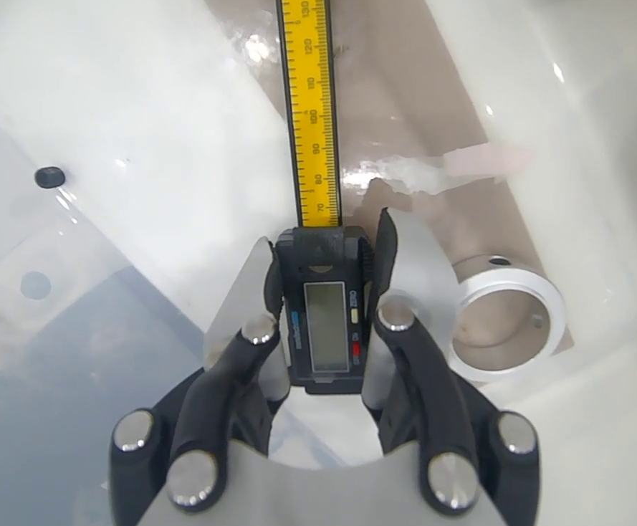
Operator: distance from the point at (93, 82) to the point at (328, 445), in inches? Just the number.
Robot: 7.1
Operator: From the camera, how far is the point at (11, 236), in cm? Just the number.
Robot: 13.5
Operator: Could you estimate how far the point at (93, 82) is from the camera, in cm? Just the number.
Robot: 11.1
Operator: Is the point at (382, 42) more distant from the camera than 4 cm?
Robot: yes
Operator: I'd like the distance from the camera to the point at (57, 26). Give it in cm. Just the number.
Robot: 10.5
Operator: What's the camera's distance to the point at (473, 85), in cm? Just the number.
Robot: 10.5
